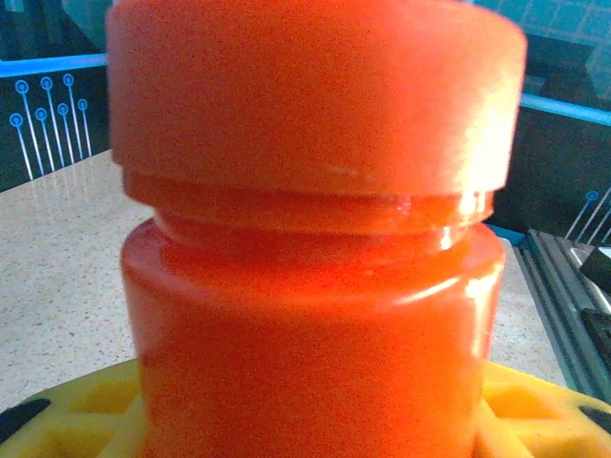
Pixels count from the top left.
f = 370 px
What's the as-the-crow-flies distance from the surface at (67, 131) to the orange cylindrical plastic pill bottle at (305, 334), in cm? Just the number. 65.0
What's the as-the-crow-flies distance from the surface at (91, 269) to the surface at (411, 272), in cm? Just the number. 42.3
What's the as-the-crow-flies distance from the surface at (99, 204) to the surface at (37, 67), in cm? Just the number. 19.9
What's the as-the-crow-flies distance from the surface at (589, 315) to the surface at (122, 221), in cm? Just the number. 60.0
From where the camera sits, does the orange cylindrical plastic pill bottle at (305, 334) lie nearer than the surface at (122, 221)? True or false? true
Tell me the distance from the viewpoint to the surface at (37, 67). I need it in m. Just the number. 0.491
